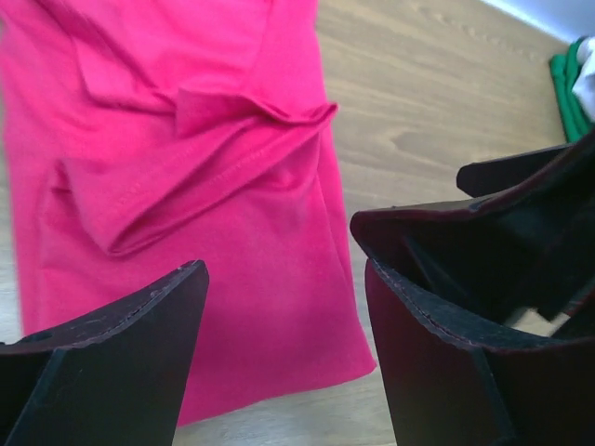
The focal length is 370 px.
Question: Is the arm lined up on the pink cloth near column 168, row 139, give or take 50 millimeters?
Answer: No

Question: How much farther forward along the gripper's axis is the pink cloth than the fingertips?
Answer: The pink cloth: 100 millimeters.

